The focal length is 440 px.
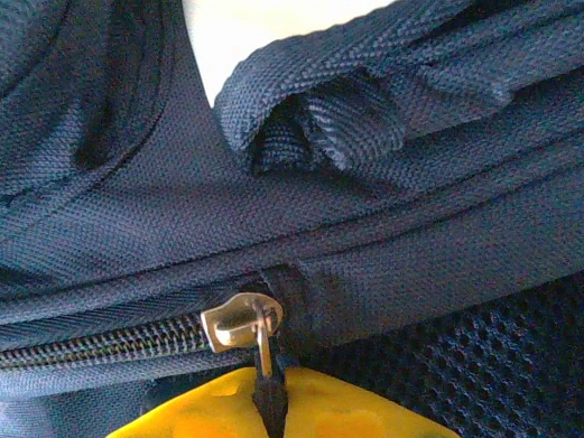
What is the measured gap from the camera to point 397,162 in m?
0.095

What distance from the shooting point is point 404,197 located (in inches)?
3.73

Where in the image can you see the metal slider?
[240,320]

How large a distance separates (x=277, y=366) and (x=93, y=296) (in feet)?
0.151

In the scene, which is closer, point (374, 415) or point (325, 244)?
point (374, 415)

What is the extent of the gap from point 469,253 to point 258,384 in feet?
0.183

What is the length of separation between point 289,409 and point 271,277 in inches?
1.23

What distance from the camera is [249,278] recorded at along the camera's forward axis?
96mm

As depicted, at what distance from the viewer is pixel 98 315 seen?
0.101m

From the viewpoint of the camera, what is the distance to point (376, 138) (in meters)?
0.087

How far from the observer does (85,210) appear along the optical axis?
3.85 inches

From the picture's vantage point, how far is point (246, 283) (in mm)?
97

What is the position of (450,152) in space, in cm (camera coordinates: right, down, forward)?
(3.3, -1.4, 9.5)

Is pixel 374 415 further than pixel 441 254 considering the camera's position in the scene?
No

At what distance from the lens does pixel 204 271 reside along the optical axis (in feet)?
0.316

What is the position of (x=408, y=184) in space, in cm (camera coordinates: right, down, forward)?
(2.4, -0.7, 9.4)

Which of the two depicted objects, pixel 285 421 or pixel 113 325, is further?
pixel 113 325

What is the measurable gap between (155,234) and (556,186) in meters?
0.088
